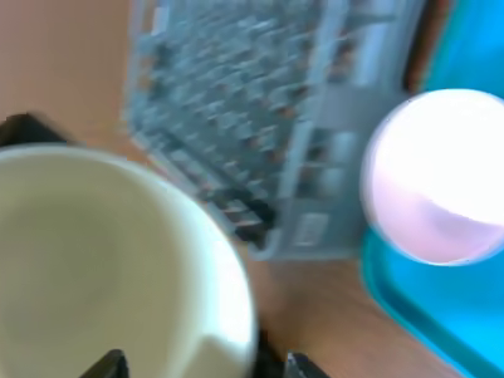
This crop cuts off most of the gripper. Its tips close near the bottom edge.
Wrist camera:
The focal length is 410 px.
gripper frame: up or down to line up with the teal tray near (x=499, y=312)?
Down.

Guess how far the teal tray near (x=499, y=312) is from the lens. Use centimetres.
Approx. 29.1 cm.

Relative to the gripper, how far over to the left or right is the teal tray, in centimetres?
Right: 21.2 cm.

